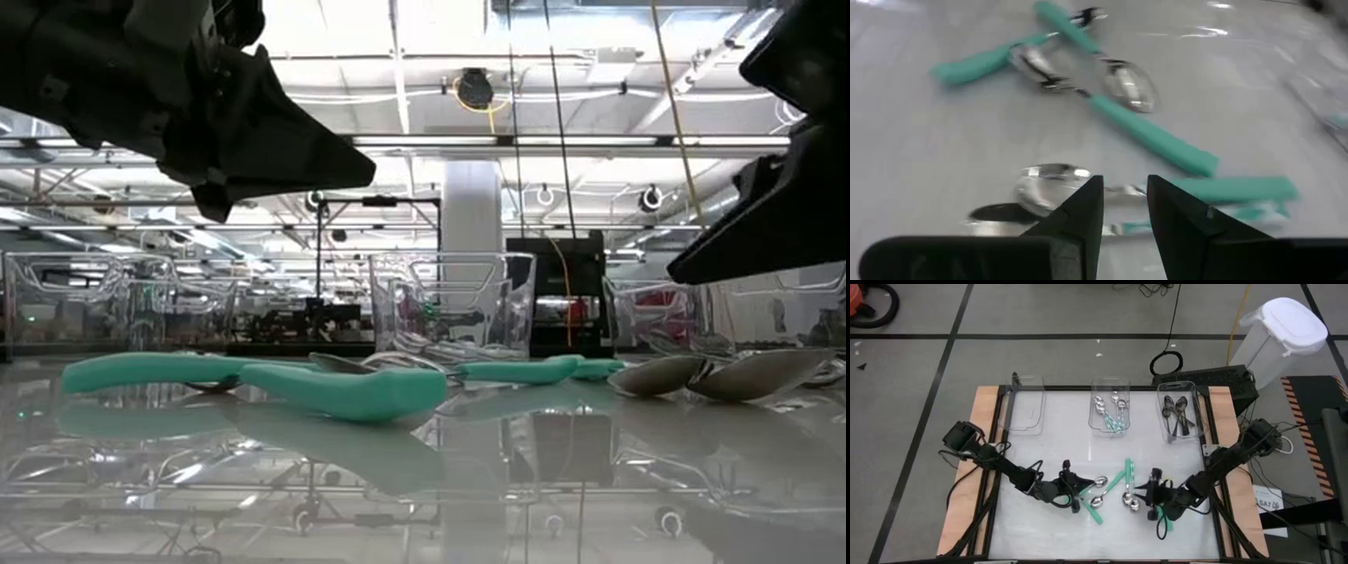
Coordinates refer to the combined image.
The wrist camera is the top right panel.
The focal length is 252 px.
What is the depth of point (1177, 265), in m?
0.075
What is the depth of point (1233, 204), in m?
0.168
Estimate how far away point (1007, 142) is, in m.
0.180
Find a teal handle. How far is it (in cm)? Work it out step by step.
Position in the image: (1239, 190)
Endpoints: (1233, 177), (1234, 202)
Size in pixels = √((1234 − 1233)² + (202 − 177)²) = 25 px
Real size ≈ 1.8 cm
Distance = focal length × real size / size in pixels = 252 × 1.8 / 25 = 18.1 cm
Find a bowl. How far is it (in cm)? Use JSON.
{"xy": [1054, 185], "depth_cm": 14.2}
